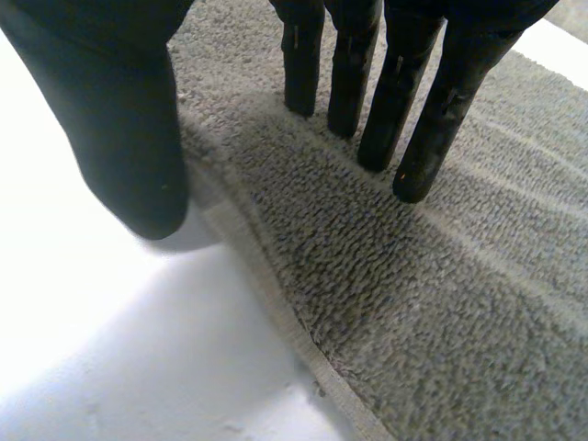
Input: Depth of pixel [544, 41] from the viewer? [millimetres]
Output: Depth: 534 mm.
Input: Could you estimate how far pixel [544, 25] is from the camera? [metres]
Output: 0.582 m or so.
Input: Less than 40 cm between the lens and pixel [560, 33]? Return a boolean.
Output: False
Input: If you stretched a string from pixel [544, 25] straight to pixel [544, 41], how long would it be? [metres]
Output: Best guess: 0.077 m.
